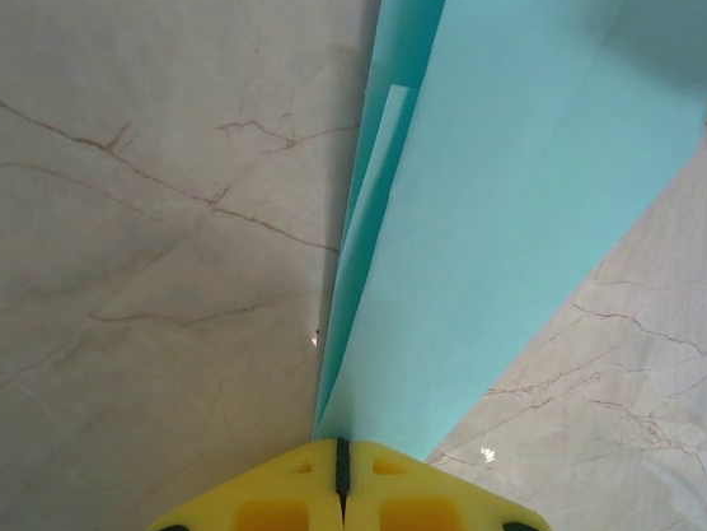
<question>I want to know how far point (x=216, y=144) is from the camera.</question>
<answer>6.7 centimetres.</answer>
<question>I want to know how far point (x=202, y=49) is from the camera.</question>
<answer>6.3 centimetres.</answer>
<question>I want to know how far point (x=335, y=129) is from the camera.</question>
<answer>7.5 centimetres.</answer>
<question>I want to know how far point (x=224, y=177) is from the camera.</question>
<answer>6.9 centimetres.</answer>
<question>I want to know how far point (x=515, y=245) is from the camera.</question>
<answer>9.9 centimetres.</answer>
